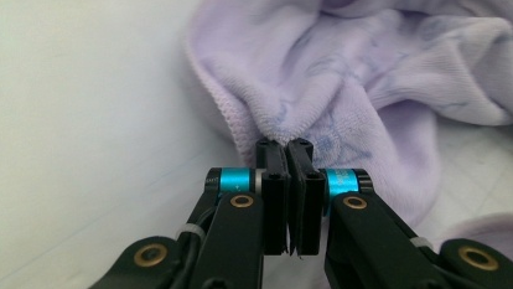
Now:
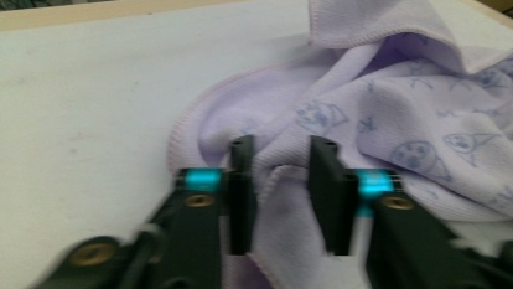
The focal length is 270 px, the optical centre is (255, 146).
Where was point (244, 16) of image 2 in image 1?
out of view
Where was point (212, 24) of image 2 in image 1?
out of view
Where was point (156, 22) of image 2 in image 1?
out of view
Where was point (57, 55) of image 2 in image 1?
out of view
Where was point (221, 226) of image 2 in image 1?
on the gripper
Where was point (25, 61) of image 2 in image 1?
out of view
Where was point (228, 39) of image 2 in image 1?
out of view
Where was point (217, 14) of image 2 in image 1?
out of view
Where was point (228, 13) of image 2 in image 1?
out of view
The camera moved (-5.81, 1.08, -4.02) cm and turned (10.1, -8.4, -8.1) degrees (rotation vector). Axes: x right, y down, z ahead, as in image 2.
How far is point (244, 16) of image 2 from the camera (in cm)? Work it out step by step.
Same point in image 1: out of view, so can't triangulate
Depth ≈ 26.2 cm
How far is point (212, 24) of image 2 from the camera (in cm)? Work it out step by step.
Same point in image 1: out of view, so can't triangulate
Depth ≈ 24.6 cm
